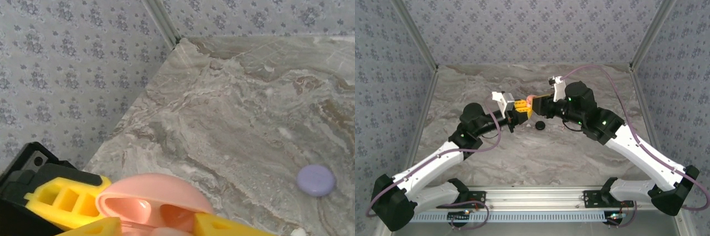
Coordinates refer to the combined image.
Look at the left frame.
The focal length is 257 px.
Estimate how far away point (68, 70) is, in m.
0.687
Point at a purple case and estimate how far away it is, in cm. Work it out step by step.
Pixel: (315, 179)
Opposite edges: (316, 165), (316, 197)
Size in pixels = 197 - 165 = 32 px
Real size ≈ 4.9 cm
Depth = focal length · real size / size in pixels = 257 · 4.9 / 32 = 39.4 cm
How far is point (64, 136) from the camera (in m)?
0.723
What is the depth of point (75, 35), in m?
0.677
